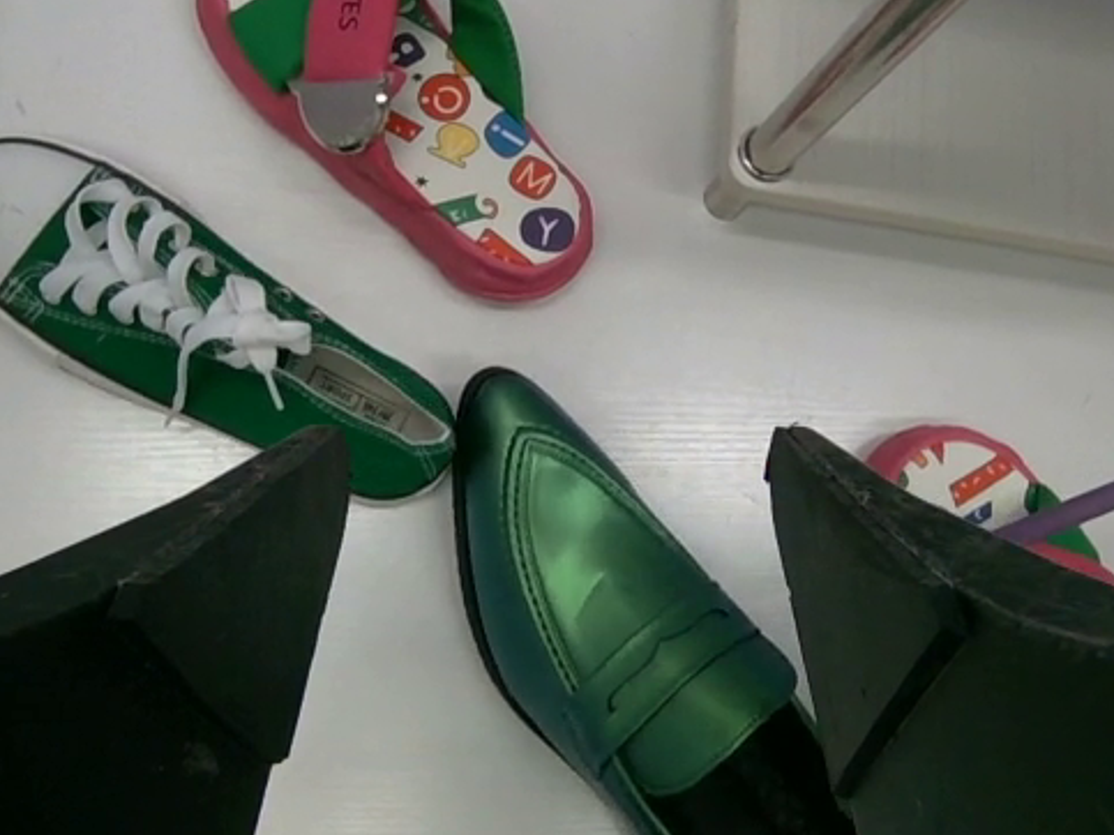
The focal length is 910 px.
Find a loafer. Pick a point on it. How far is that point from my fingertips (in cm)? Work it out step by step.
Where the fingertips would meet: at (556, 443), depth ≈ 14.9 cm
Loafer: at (614, 644), depth ≈ 37.8 cm
Ahead = object depth − fingertip depth = 37.8 − 14.9 = 22.9 cm
Right of the fingertips ≈ 1.5 cm
Down from the fingertips ≈ 10.9 cm
Straight-line distance = √(ahead² + right² + down²) = √(22.9² + 1.5² + 10.9²) = 25.4 cm
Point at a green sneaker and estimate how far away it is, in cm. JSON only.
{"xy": [141, 303], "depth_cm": 37.0}
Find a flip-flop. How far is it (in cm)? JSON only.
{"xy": [321, 21], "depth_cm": 41.0}
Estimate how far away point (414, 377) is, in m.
0.43
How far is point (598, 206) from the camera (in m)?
0.50
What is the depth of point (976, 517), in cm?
47.2
